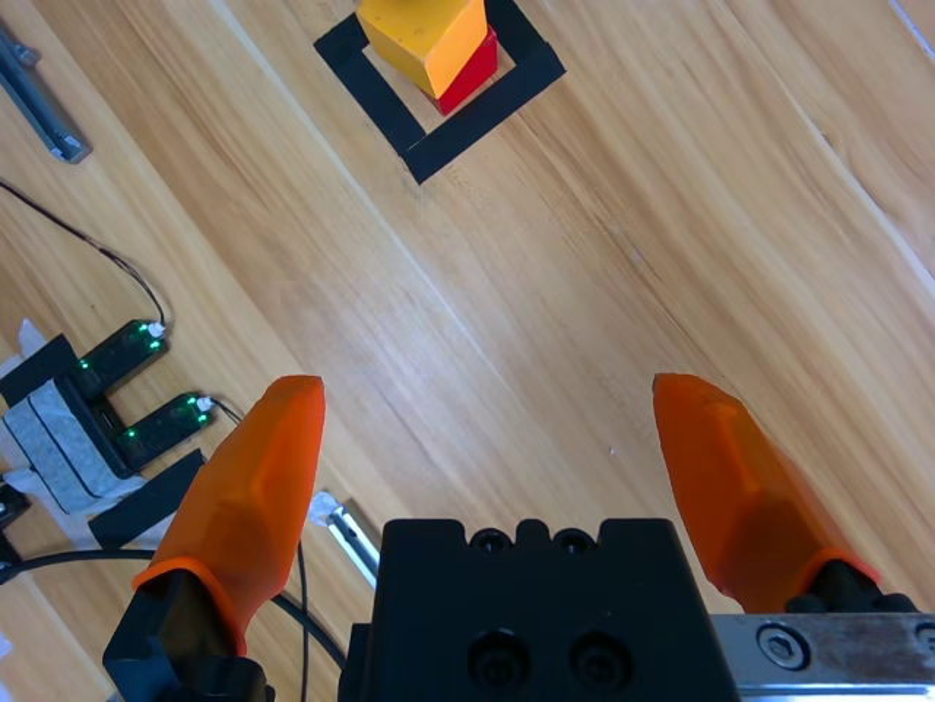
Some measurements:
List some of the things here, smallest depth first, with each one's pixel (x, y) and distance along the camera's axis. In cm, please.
- yellow block: [428, 41], 24.2 cm
- red block: [482, 65], 29.8 cm
- dark gray metal tool: [41, 108], 32.6 cm
- silver metal rod: [363, 552], 32.8 cm

